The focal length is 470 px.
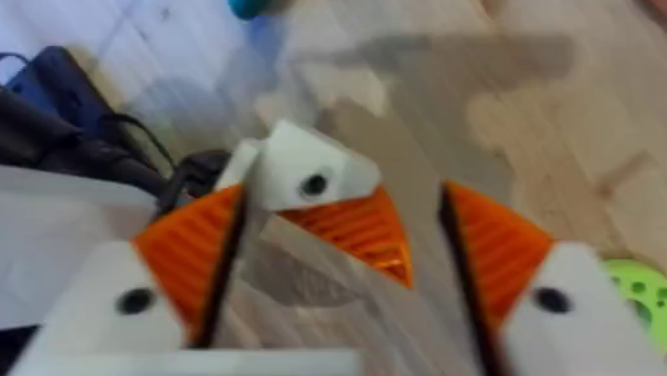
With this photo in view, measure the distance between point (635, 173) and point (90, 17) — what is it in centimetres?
44.5

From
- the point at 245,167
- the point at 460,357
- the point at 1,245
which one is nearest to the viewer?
the point at 1,245

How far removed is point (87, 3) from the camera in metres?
0.373

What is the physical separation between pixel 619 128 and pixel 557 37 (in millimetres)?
83

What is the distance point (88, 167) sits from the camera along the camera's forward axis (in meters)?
0.214

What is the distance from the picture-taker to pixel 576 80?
1.108 feet

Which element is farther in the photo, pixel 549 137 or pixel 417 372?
pixel 417 372

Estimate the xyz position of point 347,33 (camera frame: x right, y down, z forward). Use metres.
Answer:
(0.011, -0.118, 0.351)

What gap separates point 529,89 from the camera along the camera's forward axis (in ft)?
1.127

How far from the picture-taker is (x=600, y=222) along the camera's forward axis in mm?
361

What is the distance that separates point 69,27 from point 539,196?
0.404 metres

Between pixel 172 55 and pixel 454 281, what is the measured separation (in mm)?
297

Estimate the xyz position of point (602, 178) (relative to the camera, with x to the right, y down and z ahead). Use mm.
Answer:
(205, -7, 353)

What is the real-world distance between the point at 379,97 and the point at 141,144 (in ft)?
0.673

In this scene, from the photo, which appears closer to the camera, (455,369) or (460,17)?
(460,17)

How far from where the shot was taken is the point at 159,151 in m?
0.395

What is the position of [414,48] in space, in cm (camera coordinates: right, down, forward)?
(6.1, -10.5, 34.7)

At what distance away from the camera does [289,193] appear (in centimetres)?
20.6

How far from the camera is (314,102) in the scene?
0.368m

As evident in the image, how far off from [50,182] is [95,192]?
0.016 metres

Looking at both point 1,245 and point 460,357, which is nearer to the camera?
point 1,245

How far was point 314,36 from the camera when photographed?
0.355 metres

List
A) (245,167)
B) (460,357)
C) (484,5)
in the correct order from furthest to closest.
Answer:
1. (460,357)
2. (484,5)
3. (245,167)
